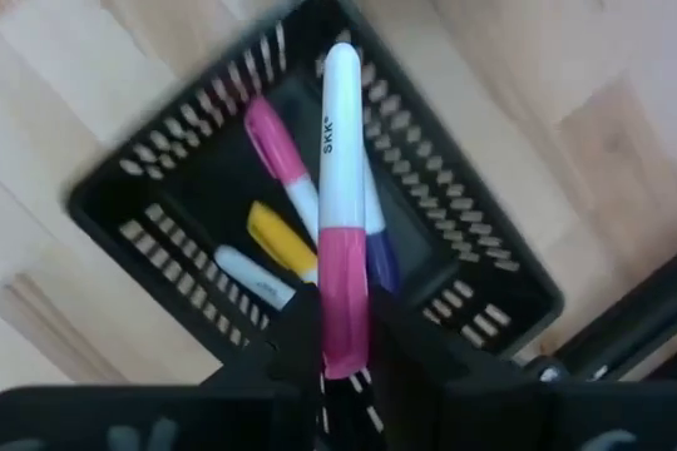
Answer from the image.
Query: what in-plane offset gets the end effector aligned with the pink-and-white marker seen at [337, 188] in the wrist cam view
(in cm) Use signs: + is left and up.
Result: (0.2, 2.9)
